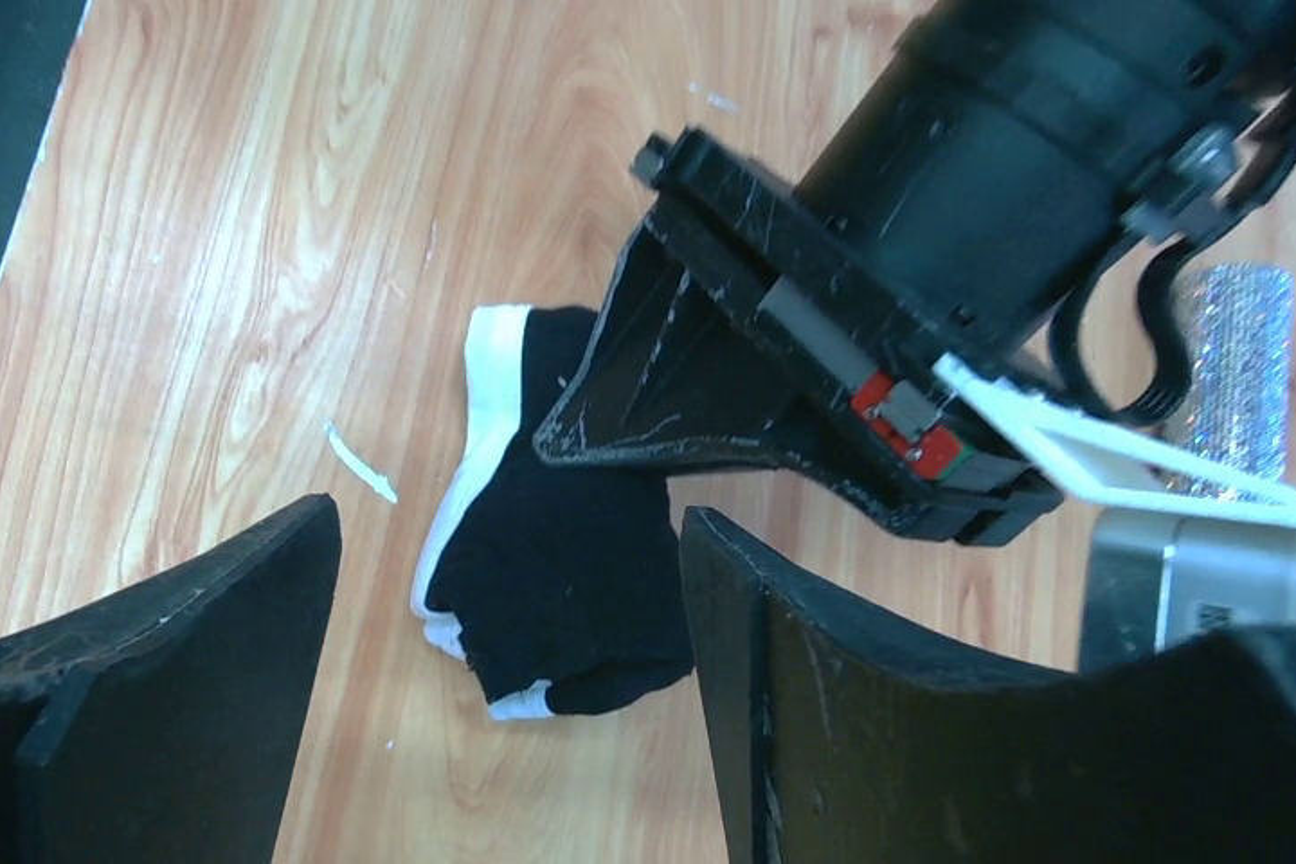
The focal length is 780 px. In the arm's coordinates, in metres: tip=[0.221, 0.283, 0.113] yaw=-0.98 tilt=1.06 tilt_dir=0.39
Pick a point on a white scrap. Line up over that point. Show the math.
White scrap: pixel (351, 459)
Going straight down, the gripper lands at: (411, 530)
Gap right in the picture ≈ -0.019 m
Gap up in the picture ≈ 0.022 m
Picture right, in the arm's axes = (cos(yaw), sin(yaw)) = (cos(-0.98), sin(-0.98)) = (0.557, -0.830)
Picture up, in the arm's axes = (-sin(yaw), cos(yaw)) = (0.830, 0.557)
Move = gap right × picture right + gap up × picture up = -0.019 × (0.557, -0.830) + 0.022 × (0.830, 0.557) = (0.008, 0.028) m
Target = tip + move = (0.221, 0.283) + (0.008, 0.028) = (0.229, 0.311) m
Length of the move = √(0.008² + 0.028²) = 0.029 m
Already lined up (within 0.02 m)? 0.029 ≥ 0.02, so no
